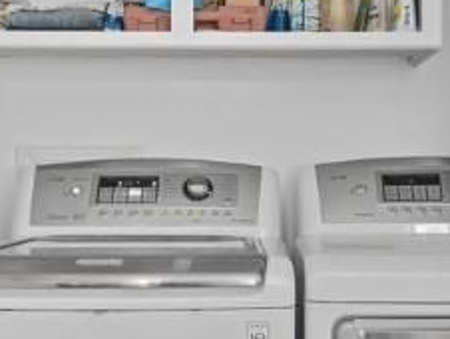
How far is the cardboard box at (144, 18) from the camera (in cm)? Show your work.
Endpoints: (123, 18), (171, 18)
Actual size ≈ 10.8 cm
Size in pixels = 171 - 123 = 48 px
Focal length ≈ 1100 px
Depth = focal length · actual size / size in pixels = 1100 · 10.8 / 48 = 247.5 cm
